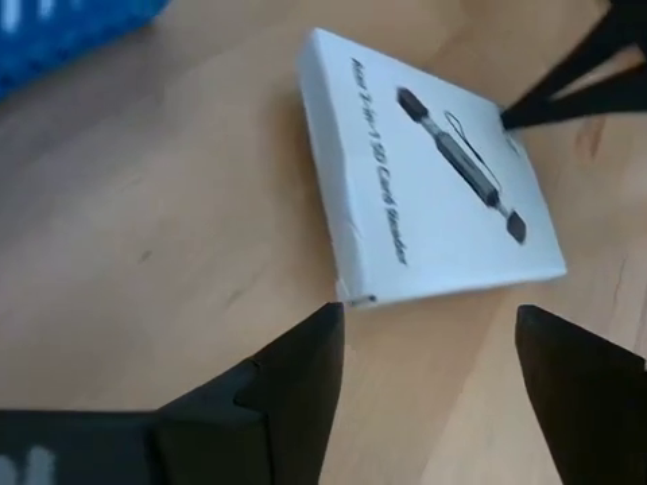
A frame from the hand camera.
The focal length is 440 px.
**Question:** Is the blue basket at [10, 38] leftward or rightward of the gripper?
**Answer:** left

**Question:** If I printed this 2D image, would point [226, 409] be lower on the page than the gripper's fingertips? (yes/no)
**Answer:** Yes

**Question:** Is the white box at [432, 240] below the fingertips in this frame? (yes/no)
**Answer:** No

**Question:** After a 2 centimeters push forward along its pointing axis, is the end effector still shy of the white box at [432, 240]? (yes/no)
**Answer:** Yes

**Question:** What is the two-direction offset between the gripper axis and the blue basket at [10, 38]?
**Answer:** 8.9 centimeters to the left, 6.6 centimeters up

